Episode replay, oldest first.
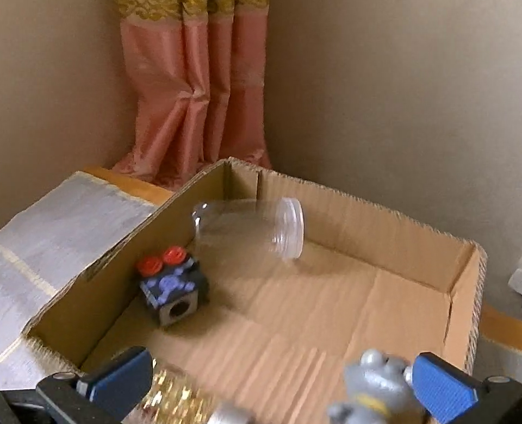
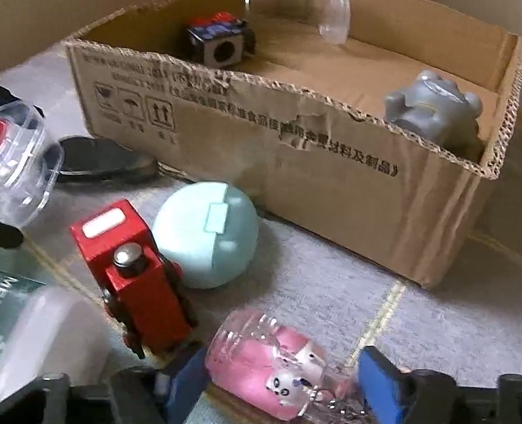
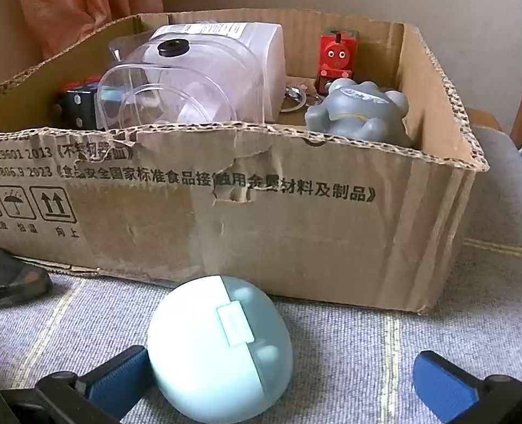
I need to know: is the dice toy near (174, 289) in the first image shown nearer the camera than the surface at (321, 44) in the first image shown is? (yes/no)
yes
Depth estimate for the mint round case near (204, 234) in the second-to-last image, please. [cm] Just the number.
18.6
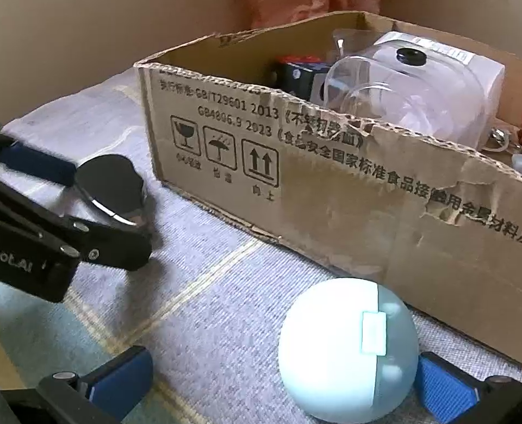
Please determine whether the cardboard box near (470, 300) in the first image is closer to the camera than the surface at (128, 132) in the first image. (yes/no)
yes
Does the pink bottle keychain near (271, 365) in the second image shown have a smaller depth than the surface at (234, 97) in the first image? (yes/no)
yes
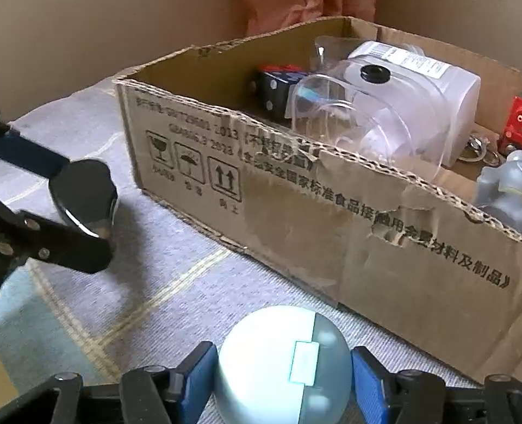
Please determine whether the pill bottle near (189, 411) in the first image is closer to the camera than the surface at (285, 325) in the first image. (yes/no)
yes
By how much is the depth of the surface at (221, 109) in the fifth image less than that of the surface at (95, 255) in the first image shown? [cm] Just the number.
19.8
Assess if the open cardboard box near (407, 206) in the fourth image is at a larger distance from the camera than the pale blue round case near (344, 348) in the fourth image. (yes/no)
yes
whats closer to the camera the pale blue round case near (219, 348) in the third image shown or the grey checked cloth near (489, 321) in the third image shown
pale blue round case
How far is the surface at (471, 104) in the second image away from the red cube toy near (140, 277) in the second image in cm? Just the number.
19.9
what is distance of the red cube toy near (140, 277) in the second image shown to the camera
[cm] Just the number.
13.8
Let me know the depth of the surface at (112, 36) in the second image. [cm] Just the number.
25.3
